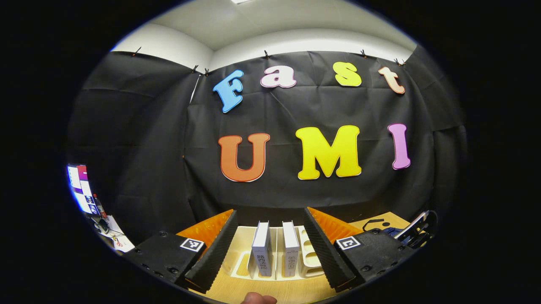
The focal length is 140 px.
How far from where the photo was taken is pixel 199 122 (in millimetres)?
737

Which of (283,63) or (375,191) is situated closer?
(375,191)

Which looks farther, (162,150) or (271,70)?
(271,70)

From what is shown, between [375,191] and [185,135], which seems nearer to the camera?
[375,191]

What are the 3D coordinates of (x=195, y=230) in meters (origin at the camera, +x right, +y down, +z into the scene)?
(-0.070, 0.081, 0.092)

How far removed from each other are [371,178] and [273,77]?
854 mm

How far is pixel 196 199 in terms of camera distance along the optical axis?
27.72 inches

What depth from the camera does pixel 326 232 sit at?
0.091 meters

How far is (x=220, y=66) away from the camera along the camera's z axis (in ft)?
2.803

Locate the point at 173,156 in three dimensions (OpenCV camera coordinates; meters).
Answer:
(-0.575, 0.018, 0.648)

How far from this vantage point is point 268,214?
25.01 inches

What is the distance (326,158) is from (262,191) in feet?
1.175

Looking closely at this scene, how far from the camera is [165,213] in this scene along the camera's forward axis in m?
0.520

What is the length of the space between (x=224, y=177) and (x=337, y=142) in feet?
2.011

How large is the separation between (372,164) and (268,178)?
0.541 m

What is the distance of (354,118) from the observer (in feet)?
1.843

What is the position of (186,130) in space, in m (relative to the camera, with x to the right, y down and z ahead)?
(-0.540, -0.172, 0.735)

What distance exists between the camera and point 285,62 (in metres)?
0.708

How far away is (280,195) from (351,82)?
0.823 meters

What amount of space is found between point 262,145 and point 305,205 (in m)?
0.404

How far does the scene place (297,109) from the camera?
0.637m
